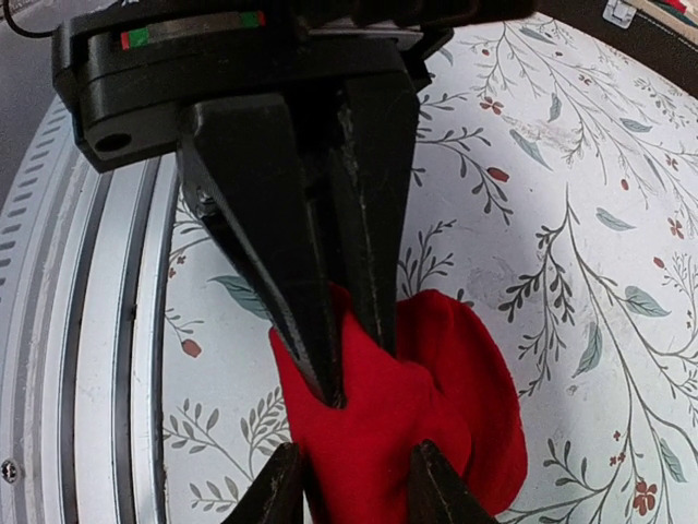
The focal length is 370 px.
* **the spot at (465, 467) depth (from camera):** 9.7 centimeters
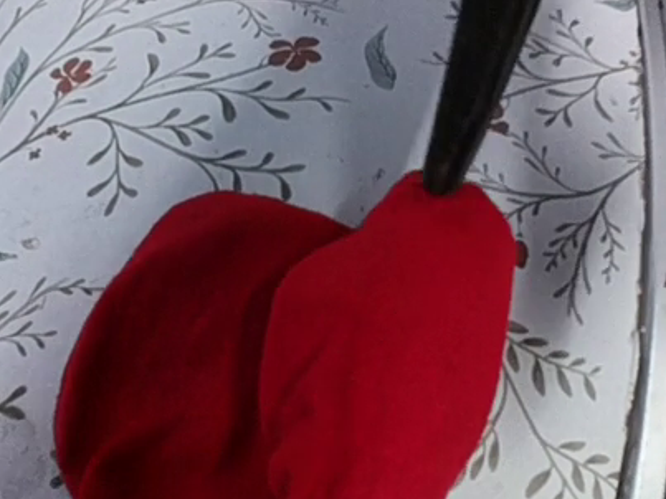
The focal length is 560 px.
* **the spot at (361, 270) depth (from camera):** 9.5 centimeters
